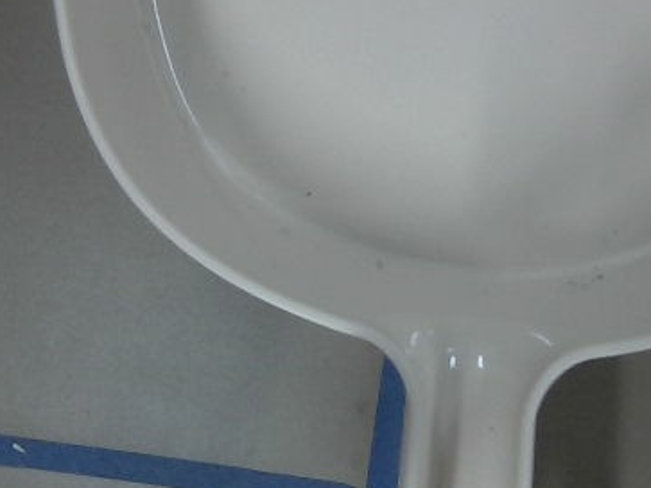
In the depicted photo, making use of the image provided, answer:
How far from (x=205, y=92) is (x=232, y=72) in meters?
0.01

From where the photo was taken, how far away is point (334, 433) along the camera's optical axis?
26.3 centimetres

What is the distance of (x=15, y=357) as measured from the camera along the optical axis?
27.4 centimetres

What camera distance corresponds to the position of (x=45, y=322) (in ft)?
0.89

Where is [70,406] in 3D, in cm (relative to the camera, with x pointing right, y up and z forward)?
(-8.2, -5.3, 27.2)

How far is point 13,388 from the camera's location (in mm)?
274

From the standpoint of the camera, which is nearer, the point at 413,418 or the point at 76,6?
the point at 413,418

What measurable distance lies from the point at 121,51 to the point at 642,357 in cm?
17.6

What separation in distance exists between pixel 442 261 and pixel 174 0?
0.360 ft

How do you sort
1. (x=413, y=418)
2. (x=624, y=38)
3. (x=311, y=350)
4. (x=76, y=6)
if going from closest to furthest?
(x=413, y=418), (x=76, y=6), (x=624, y=38), (x=311, y=350)

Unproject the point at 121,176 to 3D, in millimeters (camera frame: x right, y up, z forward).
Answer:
(-47, 15, 200)

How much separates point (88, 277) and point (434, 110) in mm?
120

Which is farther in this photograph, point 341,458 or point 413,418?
point 341,458

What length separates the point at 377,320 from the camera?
0.20 meters

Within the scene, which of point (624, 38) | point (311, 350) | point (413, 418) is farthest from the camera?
point (311, 350)

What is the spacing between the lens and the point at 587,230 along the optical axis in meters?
0.25

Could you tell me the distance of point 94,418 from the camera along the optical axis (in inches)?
10.70

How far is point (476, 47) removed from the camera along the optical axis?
24.8 centimetres

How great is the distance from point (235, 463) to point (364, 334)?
0.321 feet

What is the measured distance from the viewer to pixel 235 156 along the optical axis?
26.1 centimetres

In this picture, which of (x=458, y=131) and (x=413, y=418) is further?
(x=458, y=131)

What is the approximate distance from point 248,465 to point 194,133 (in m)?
0.11

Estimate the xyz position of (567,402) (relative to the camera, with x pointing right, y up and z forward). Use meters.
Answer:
(0.076, -0.050, 0.253)
